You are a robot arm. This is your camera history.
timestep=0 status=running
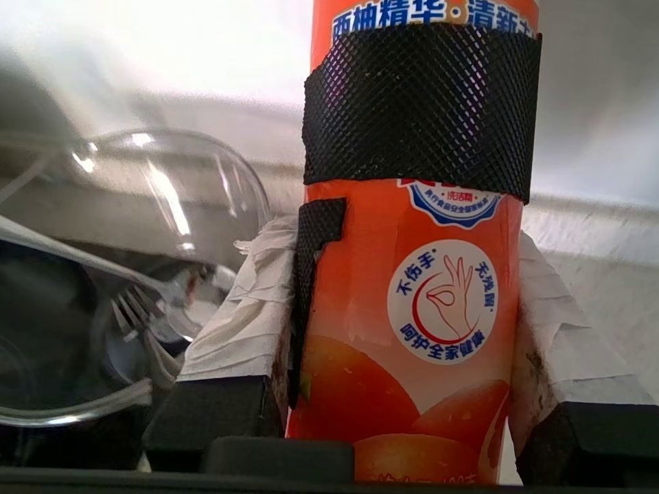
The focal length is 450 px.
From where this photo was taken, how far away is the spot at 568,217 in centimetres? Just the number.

27.4

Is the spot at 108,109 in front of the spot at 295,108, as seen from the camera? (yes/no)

No

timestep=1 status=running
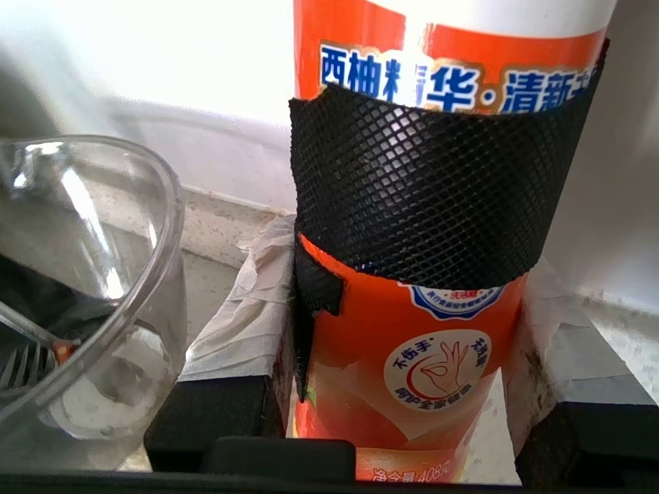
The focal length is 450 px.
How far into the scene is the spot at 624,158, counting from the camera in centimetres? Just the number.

13.3

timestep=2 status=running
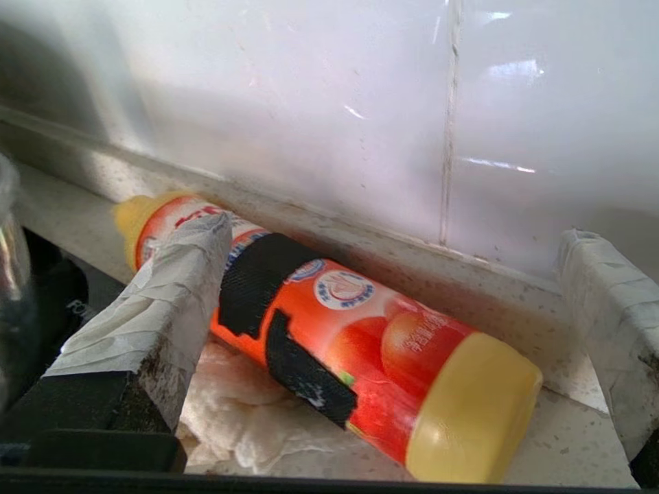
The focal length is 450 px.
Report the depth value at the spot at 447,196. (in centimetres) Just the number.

18.1

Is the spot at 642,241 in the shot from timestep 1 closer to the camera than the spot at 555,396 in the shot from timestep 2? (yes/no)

Yes

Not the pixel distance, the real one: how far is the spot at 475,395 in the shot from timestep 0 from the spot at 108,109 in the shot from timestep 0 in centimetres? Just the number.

33.0

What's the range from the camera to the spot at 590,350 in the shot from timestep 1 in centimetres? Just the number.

8.9

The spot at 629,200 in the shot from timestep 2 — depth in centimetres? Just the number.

13.9

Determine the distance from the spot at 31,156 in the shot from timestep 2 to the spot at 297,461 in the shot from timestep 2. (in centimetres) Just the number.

35.5

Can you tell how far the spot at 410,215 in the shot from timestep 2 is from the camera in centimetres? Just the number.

19.7

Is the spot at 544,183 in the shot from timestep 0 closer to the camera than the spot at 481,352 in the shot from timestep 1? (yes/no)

No

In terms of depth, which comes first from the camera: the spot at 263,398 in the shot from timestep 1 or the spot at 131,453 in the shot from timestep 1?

spot at 263,398 in the shot from timestep 1

